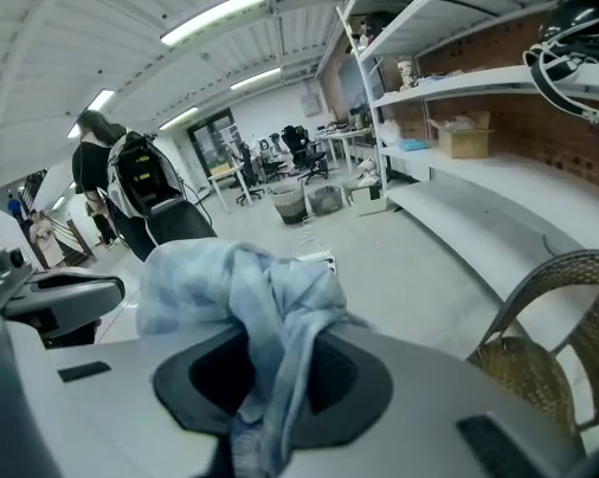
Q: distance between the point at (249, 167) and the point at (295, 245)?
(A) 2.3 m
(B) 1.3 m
A
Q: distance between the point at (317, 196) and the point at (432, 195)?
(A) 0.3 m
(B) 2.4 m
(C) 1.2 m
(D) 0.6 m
C
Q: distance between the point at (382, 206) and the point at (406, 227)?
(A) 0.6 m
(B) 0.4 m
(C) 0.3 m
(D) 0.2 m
B
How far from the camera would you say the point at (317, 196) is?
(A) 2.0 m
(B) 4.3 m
A
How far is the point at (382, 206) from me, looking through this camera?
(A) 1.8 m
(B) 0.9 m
A
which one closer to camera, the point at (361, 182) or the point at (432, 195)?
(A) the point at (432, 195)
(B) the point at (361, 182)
A
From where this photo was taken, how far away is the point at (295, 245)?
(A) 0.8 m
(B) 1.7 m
B
